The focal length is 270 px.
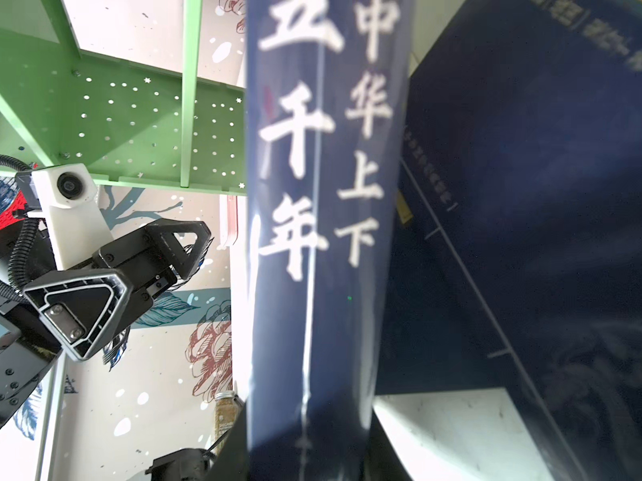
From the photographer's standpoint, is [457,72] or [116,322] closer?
[457,72]

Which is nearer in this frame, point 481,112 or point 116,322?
point 481,112

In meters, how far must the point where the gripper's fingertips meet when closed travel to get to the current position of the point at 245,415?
0.024

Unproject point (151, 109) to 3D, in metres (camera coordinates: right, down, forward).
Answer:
(-0.272, -0.197, 0.414)

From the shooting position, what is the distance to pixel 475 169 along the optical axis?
11.1cm

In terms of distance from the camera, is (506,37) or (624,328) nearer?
(624,328)

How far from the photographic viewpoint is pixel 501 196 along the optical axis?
0.103m

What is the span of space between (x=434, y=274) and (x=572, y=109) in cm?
7.6

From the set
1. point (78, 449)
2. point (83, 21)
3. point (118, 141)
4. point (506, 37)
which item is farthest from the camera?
point (78, 449)

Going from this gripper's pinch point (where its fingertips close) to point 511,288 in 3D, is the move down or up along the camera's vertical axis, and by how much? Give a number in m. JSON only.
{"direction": "up", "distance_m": 0.033}

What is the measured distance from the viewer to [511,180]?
0.329 ft

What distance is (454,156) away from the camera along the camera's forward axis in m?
0.119

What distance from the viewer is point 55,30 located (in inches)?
12.85

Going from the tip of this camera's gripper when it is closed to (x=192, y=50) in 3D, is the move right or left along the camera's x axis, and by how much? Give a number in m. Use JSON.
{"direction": "left", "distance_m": 0.093}

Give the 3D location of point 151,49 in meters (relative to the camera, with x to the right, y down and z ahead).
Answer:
(-0.389, -0.409, 0.589)

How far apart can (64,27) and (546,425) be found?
586 millimetres

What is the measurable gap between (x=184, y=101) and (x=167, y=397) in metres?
0.673

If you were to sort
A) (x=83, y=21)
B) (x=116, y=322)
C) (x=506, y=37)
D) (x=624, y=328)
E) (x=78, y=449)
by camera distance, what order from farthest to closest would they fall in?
(x=78, y=449), (x=83, y=21), (x=116, y=322), (x=506, y=37), (x=624, y=328)

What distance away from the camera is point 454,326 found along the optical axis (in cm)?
12.7

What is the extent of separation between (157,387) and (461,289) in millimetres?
763

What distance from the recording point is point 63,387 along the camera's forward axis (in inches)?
21.90

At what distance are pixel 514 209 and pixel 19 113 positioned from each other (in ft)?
1.304

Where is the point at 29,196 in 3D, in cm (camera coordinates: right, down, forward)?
(-24.5, -3.5, 21.3)

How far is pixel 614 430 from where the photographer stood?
79 millimetres

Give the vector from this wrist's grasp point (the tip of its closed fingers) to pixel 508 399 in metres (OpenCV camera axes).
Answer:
(0.081, 0.011, 0.019)

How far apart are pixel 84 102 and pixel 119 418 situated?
62.0 cm

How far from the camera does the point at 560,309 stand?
89 millimetres
